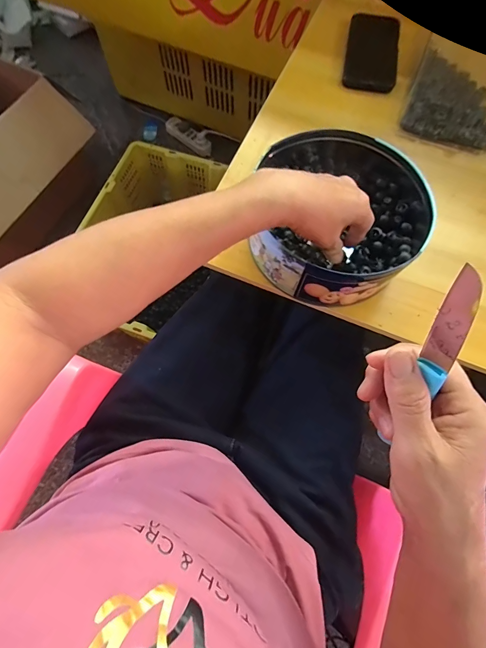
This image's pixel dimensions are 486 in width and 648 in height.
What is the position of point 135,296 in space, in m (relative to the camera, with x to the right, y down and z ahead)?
(-0.085, -0.022, 0.262)

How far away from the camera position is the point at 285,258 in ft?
1.111

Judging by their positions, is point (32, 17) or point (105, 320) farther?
point (32, 17)

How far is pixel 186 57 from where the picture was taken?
96.2 centimetres

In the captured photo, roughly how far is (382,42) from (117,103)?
1064 mm

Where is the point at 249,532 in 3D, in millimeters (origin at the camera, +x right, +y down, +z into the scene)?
(6, 205, 329)

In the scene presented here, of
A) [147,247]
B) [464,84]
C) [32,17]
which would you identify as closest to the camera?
[147,247]

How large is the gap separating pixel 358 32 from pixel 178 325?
0.555 m

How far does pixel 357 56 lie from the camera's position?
0.518m

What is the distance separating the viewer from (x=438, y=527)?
201mm

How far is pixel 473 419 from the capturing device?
201 millimetres

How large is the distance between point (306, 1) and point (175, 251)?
732 millimetres

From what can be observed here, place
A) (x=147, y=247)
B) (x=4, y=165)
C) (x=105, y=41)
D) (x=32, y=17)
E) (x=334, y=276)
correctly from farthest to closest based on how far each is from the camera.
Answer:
(x=32, y=17) > (x=105, y=41) > (x=4, y=165) > (x=334, y=276) > (x=147, y=247)

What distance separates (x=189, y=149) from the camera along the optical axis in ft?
3.779

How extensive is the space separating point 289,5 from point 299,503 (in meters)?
0.916

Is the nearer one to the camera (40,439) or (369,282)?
(369,282)

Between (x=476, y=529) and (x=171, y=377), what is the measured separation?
0.376 m

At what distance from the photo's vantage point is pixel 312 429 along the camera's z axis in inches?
17.23

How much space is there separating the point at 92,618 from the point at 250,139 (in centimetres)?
52.1

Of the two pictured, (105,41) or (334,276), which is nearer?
(334,276)

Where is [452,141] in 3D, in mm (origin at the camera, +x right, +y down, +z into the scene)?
(293, -255, 465)

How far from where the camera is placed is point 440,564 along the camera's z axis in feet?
0.678

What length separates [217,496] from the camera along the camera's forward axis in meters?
0.340
